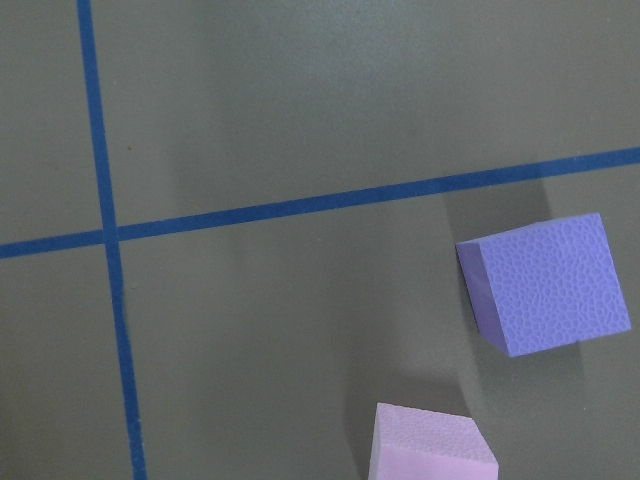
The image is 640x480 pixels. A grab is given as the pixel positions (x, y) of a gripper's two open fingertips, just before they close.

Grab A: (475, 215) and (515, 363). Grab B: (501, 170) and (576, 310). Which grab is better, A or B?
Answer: A

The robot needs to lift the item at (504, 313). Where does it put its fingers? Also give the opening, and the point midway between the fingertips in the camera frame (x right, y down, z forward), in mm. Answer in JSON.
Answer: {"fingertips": [[517, 206], [547, 352]], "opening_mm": 83, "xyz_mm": [119, 23, 258]}

